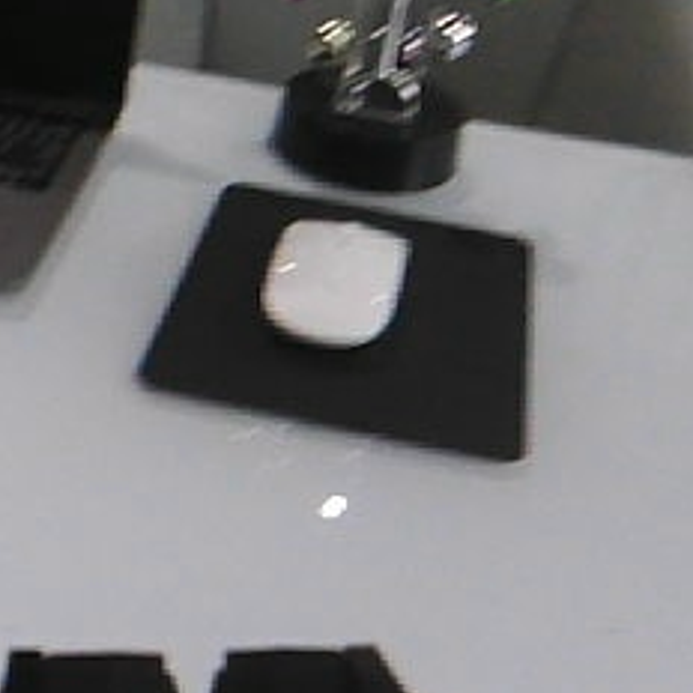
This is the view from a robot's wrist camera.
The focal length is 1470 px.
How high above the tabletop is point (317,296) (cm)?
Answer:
2.2 cm
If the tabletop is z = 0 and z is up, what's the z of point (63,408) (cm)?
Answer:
0.0 cm
